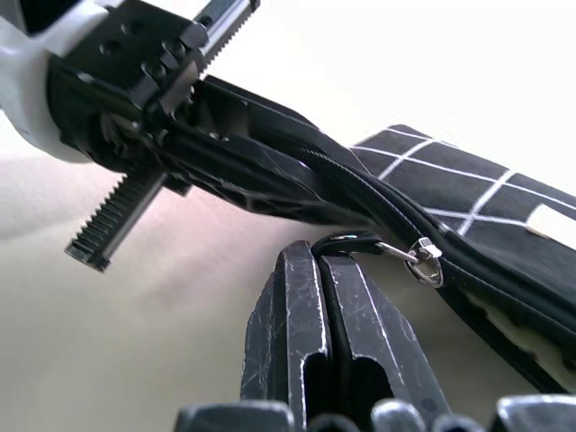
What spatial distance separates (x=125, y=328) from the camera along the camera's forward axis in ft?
0.48

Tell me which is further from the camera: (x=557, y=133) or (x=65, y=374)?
(x=557, y=133)

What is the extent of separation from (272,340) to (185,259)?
0.11m

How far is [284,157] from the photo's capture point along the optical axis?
0.10m

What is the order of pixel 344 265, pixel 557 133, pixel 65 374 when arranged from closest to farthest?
1. pixel 344 265
2. pixel 65 374
3. pixel 557 133

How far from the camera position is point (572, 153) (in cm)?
20.2

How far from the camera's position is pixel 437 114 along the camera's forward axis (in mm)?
230

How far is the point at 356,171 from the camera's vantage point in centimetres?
9.7

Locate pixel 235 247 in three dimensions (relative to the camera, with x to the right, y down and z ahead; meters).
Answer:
(-0.023, 0.015, 0.167)

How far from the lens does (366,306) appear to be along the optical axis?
0.222 ft

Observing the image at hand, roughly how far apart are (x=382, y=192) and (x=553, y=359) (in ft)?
0.18

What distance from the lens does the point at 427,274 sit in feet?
0.29

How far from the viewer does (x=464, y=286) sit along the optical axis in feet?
0.27

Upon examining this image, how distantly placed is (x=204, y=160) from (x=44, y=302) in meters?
0.11

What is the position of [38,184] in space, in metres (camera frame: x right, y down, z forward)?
(-0.143, -0.018, 0.205)

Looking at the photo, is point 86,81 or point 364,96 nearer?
point 86,81

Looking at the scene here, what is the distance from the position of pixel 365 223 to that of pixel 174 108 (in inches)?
2.68

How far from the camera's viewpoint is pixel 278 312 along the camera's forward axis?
0.216 ft

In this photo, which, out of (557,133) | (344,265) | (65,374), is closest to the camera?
(344,265)

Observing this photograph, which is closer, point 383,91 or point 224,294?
point 224,294

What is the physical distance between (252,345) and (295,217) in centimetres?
5.4

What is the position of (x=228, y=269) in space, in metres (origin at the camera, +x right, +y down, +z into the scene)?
(-0.025, 0.024, 0.161)

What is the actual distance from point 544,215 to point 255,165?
0.10 m
